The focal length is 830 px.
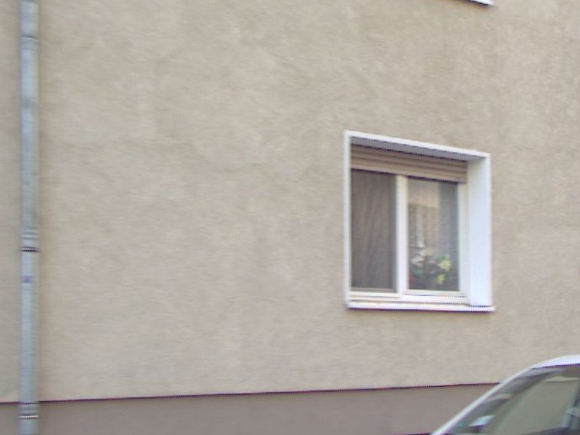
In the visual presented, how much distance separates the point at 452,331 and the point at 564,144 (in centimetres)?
257

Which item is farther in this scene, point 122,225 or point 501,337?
point 501,337

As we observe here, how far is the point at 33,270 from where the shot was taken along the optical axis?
6269mm

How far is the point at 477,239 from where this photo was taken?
28.1 ft

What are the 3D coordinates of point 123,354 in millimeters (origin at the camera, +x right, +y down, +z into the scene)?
(-1320, 1040, 6532)

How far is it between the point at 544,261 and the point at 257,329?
3.55 meters

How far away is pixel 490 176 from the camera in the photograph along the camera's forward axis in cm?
868

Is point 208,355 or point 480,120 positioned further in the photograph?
point 480,120

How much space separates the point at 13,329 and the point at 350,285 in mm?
3259

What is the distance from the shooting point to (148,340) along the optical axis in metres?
6.64

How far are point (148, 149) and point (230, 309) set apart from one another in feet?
4.72

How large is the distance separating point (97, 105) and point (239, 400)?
2.59 metres

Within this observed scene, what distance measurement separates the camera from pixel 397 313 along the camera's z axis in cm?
789

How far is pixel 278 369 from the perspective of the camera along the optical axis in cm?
723

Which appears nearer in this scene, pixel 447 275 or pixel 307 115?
pixel 307 115

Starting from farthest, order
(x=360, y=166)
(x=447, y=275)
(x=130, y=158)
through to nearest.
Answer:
(x=447, y=275) → (x=360, y=166) → (x=130, y=158)

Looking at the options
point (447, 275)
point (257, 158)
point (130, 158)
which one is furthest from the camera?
point (447, 275)

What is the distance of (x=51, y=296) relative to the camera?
6.31m

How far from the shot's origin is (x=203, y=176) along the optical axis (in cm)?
703

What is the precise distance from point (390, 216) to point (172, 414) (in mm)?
3036

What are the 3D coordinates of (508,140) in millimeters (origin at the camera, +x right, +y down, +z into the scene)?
(2294, -760, 8828)

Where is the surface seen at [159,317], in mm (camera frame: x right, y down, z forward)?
(-1063, 781, 6736)

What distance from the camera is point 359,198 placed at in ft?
27.5
